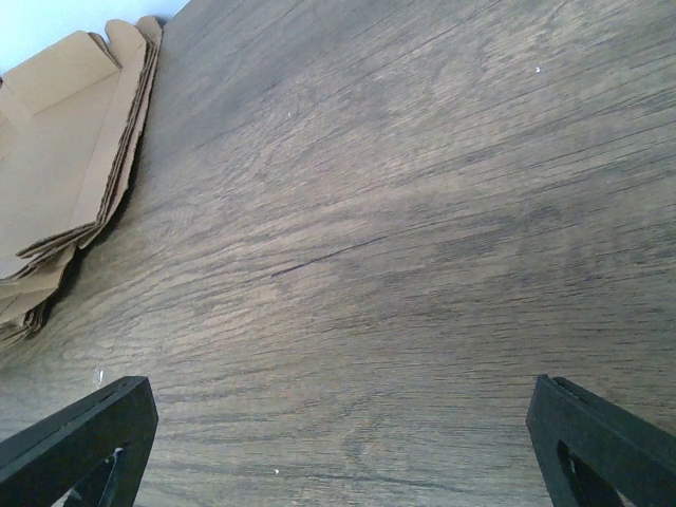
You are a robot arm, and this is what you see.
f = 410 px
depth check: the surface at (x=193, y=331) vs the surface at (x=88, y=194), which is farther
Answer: surface at (x=88, y=194)
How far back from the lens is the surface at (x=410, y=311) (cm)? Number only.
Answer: 17.8
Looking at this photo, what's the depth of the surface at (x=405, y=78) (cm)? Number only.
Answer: 22.7
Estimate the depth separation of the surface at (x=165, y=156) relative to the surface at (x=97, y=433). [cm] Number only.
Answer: 30.6
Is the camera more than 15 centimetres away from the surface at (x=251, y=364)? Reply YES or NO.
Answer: YES
